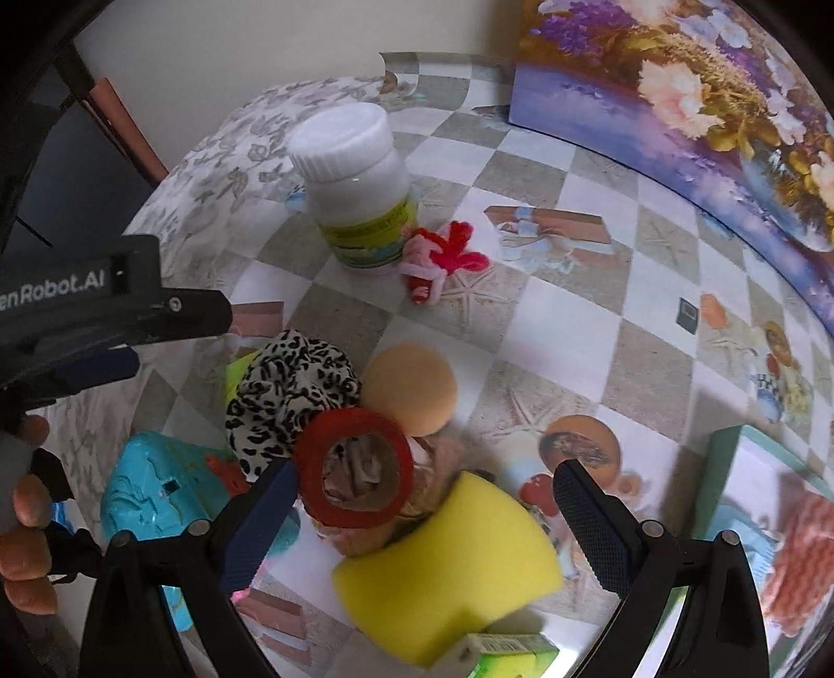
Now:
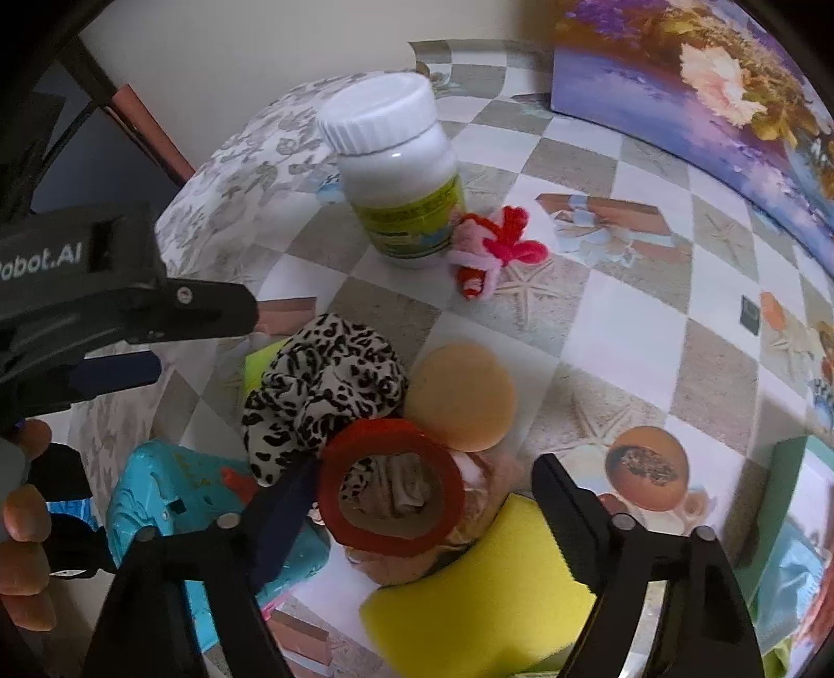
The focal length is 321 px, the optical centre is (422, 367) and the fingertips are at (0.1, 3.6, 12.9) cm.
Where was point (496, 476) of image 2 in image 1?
[440, 456]
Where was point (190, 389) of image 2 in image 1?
[168, 386]
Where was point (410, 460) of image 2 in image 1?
[367, 443]
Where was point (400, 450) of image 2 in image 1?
[361, 436]
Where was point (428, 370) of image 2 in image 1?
[380, 367]
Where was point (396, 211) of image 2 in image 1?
[354, 229]
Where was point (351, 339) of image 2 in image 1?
[310, 351]
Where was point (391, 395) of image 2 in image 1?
[352, 393]
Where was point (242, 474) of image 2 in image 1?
[223, 461]
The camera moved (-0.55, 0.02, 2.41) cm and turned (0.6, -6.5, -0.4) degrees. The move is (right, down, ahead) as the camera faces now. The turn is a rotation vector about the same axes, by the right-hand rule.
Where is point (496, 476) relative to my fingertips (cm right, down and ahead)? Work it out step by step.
Match in image 1: (440, 456)
Lens distortion: too large to triangulate
Depth by eye ≈ 12.2 cm
Right of the camera ≈ 3.0 cm
Down from the camera ≈ 4.4 cm
Offset = (right, down, depth) − fingertips = (3.0, 4.4, 12.2) − (0.1, 3.6, 12.9) = (2.9, 0.8, -0.7) cm
Between the fingers? maybe
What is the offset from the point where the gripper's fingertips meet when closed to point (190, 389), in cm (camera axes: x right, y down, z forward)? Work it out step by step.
Match in image 1: (168, 386)
Lens distortion: too large to triangulate
Depth by eye ≈ 19.4 cm
Right of the camera ≈ -17.4 cm
Down from the camera ≈ 1.6 cm
Offset = (right, down, depth) − fingertips = (-17.4, 1.6, 19.4) − (0.1, 3.6, 12.9) = (-17.5, -2.0, 6.5) cm
Between the fingers? no
